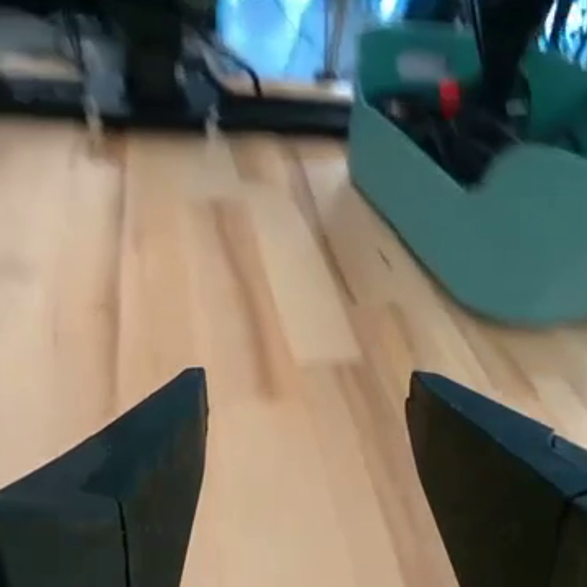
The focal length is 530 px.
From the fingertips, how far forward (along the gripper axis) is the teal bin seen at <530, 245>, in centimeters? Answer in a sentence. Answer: The remaining forward travel before the fingers are even with the teal bin seen at <530, 245> is 18.3 cm.
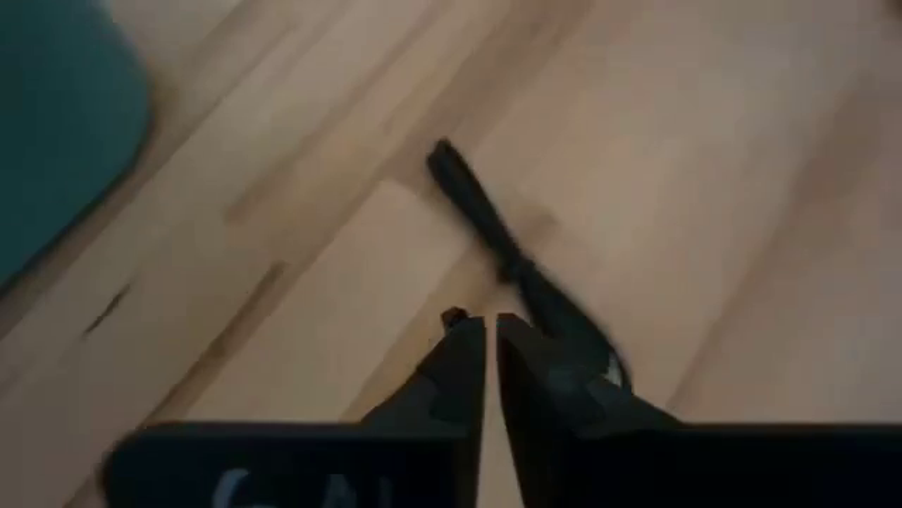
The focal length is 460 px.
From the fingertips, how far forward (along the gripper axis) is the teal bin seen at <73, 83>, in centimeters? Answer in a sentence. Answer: The remaining forward travel before the fingers are even with the teal bin seen at <73, 83> is 8.2 cm.
